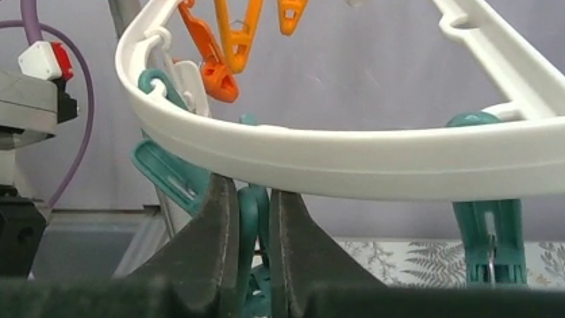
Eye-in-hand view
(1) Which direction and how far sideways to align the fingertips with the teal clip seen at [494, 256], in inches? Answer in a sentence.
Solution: Measured left/right from the fingertips, the teal clip seen at [494, 256] sits 2.2 in to the right.
